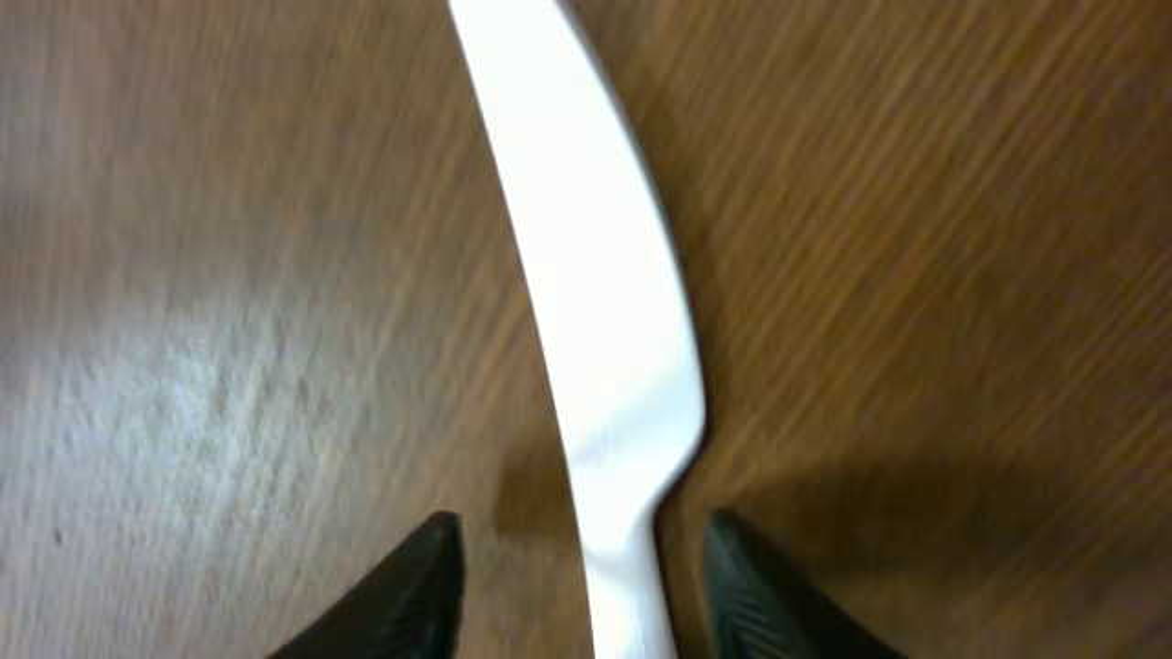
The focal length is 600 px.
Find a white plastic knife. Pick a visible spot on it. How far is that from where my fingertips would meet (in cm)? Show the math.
Where the fingertips would meet: pixel (582, 541), depth ≈ 9.5 cm
White plastic knife: pixel (579, 193), depth ≈ 8.3 cm
Forward = object depth − fingertip depth = 8.3 − 9.5 = -1.2 cm
Right of the fingertips ≈ 0.0 cm
Down from the fingertips ≈ -5.3 cm
Straight-line distance = √(forward² + right² + down²) = √((-1.2)² + 0.0² + (-5.3)²) = 5.4 cm
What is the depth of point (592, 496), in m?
0.096
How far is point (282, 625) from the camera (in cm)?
11.9
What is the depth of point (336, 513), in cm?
10.8
